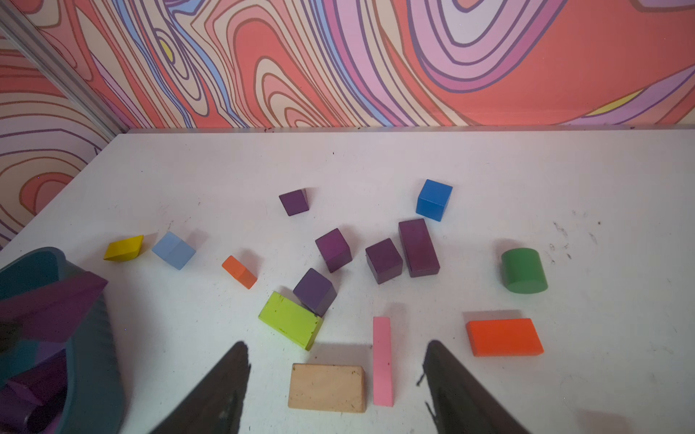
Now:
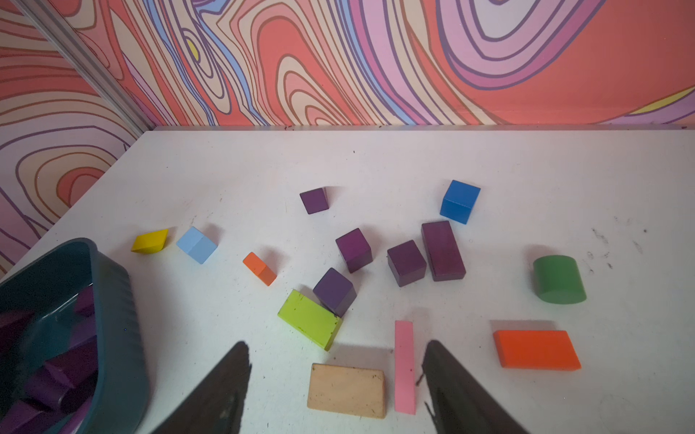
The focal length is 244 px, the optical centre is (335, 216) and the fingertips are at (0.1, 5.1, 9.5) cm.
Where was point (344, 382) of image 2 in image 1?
[324, 379]
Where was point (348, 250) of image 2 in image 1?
[327, 250]
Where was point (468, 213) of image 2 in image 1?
[441, 210]
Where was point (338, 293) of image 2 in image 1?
[318, 293]
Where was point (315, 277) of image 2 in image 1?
[295, 278]
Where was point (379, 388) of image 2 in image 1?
[358, 383]
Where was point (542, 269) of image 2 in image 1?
[509, 261]
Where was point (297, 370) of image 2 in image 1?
[278, 371]
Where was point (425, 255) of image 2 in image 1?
[402, 252]
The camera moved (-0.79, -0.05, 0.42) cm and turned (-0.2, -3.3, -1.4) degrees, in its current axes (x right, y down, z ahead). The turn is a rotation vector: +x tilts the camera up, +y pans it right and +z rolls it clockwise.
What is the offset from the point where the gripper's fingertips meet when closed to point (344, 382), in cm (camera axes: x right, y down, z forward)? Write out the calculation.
Match in image 1: (324, 379)
Lens distortion: small
Without the rotation = (324, 379) rotated by (0.2, 3.3, 1.4) degrees = (334, 377)
Parallax in x = 334 - 344 = -10 px
Pixels from centre = 334 - 335 = -1 px
Depth = (focal length * move right - pixels from centre * move ahead) / parallax = (244 * (-0.79) - (-1) * 0.42) / (-10) = (-192.76 - (-0.42)) / (-10) = -192.34 / (-10) = 19.2 cm
Right of the camera ≈ 0.7 cm
Down from the camera ≈ 12.2 cm
From the fingertips = (right, down, depth) - fingertips = (0.7, 12.2, 19.2) - (0.1, 5.1, 9.5) = (0.6, 7.1, 9.7) cm
Would the fingertips close on that exact spot? no
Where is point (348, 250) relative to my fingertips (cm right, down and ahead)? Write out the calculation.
Match in image 1: (327, 250)
Lens distortion: small
Without the rotation = (327, 250) rotated by (0.2, 3.3, 1.4) degrees = (340, 249)
Parallax in x = 340 - 348 = -8 px, too small to triangulate
Depth by eye ≈ 26.5 cm
Right of the camera ≈ 1.4 cm
Down from the camera ≈ 3.4 cm
From the fingertips = (right, down, depth) - fingertips = (1.4, 3.4, 26.5) - (0.1, 5.1, 9.5) = (1.3, -1.7, 17.0) cm
Would the fingertips close on that exact spot? no
